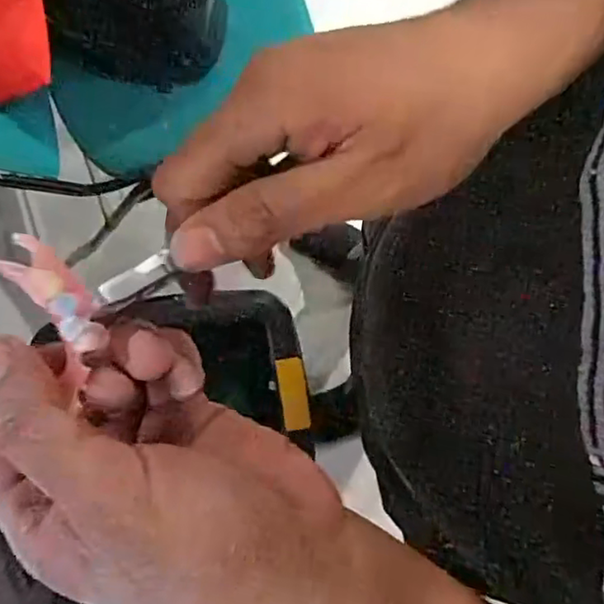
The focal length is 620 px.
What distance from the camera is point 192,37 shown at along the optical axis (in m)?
0.84

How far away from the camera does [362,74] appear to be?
0.19 metres

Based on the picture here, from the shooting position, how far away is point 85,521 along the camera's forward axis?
6.59 inches

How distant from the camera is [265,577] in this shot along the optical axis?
0.18 m

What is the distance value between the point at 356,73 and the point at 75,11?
0.74 m

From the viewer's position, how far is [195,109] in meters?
0.91

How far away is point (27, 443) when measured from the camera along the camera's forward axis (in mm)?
171

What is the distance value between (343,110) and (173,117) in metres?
0.78

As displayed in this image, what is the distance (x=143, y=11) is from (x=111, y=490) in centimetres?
79.0

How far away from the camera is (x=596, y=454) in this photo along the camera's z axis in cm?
20.1

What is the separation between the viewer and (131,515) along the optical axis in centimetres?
17.0

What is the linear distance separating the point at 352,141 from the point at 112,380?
0.10 m

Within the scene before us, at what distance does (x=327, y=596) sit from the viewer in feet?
0.61

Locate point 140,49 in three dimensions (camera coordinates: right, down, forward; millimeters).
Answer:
(-232, -362, 836)

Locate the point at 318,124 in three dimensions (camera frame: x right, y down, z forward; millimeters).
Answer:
(4, -56, 187)

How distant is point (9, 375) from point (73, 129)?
0.78 m

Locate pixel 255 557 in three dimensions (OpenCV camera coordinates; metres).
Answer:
(-0.014, 0.068, 0.178)
